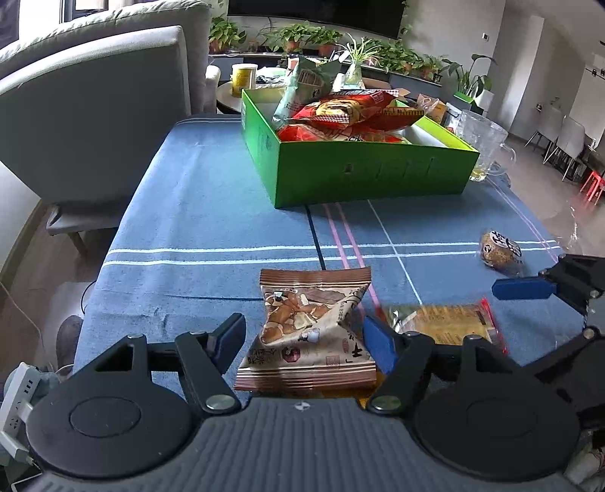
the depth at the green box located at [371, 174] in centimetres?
It's 27.7 centimetres away.
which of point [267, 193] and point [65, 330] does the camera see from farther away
Point [65, 330] is the more distant one.
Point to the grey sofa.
[95, 95]
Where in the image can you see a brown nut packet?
[310, 326]
